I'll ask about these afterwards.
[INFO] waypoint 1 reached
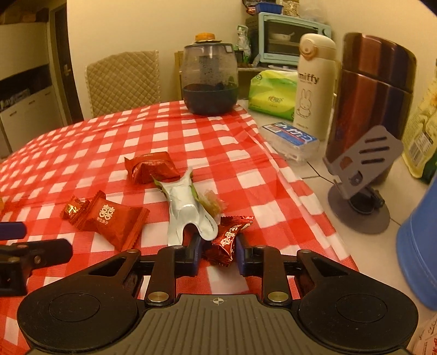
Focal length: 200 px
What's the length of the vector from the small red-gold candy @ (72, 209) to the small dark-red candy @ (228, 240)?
The straight-line distance between the small red-gold candy @ (72, 209) and the small dark-red candy @ (228, 240) is 17.6 centimetres.
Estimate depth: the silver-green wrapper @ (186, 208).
The distance between the lens and the silver-green wrapper @ (186, 208) is 16.5 centimetres.
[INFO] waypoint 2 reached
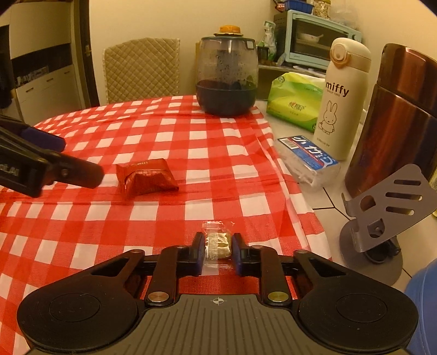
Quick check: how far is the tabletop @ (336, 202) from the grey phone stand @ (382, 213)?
The estimated distance from the grey phone stand @ (382, 213) to the tabletop @ (336, 202) is 8.8 centimetres.
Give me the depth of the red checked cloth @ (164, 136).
In this image, the depth of the red checked cloth @ (164, 136) is roughly 31.6 centimetres.
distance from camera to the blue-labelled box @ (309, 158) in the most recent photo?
Measured from the camera, the blue-labelled box @ (309, 158) in the most recent photo is 22.4 centimetres away.
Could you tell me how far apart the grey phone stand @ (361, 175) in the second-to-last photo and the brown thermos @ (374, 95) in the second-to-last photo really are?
The actual distance between the grey phone stand @ (361, 175) in the second-to-last photo and the brown thermos @ (374, 95) in the second-to-last photo is close to 10.8 centimetres.
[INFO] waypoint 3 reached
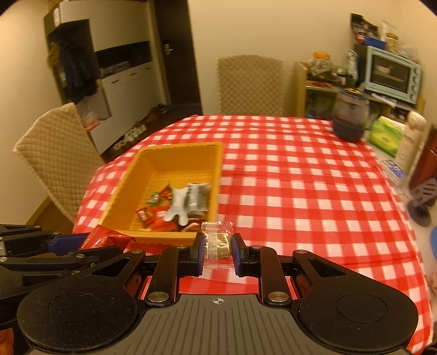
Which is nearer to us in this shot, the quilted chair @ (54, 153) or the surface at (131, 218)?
Between the quilted chair @ (54, 153) and the surface at (131, 218), the one closer to the camera is the surface at (131, 218).
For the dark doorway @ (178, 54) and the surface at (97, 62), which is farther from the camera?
Given the dark doorway @ (178, 54) and the surface at (97, 62), the farther one from the lens is the dark doorway @ (178, 54).
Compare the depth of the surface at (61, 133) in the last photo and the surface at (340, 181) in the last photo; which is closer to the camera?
Looking at the surface at (61, 133) in the last photo and the surface at (340, 181) in the last photo, what sits nearer the lens is the surface at (340, 181) in the last photo.
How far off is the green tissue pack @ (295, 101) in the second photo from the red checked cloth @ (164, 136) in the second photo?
Measured in 3D, the distance from the red checked cloth @ (164, 136) in the second photo to the green tissue pack @ (295, 101) in the second photo is 25.7 centimetres.
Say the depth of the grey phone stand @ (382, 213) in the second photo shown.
The grey phone stand @ (382, 213) in the second photo shown is at a depth of 12.5 centimetres.
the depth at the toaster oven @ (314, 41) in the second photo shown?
The distance from the camera to the toaster oven @ (314, 41) in the second photo shown comes out to 75.4 centimetres.
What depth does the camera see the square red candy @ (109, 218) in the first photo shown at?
The picture puts the square red candy @ (109, 218) in the first photo shown at a depth of 16.7 centimetres.
